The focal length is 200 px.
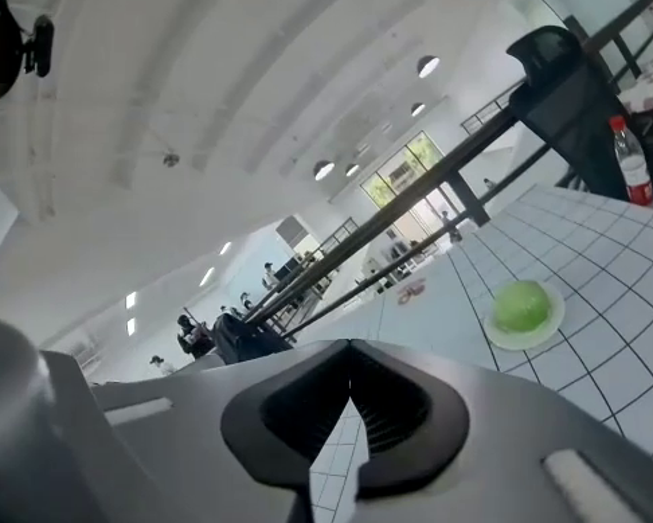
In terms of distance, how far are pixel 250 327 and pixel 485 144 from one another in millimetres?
1585

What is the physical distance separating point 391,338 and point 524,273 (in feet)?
1.328

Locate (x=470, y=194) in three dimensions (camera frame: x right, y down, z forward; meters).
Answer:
(0.564, -0.254, 0.648)

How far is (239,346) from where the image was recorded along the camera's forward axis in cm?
115.0

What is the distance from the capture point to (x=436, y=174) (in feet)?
2.151

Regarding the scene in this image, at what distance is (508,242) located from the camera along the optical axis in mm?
436

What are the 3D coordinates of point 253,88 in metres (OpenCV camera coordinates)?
(-1.208, -2.607, 2.410)

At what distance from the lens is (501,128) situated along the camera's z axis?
49.9 cm

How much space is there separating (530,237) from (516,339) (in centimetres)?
29.6

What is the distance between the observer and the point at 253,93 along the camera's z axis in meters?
2.506

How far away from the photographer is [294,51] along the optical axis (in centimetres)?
216.4

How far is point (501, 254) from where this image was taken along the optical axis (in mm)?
434

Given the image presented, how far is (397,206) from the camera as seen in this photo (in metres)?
0.763

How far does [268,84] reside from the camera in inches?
98.32

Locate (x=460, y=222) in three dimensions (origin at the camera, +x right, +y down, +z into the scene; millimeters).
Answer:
(558, -154, 730)
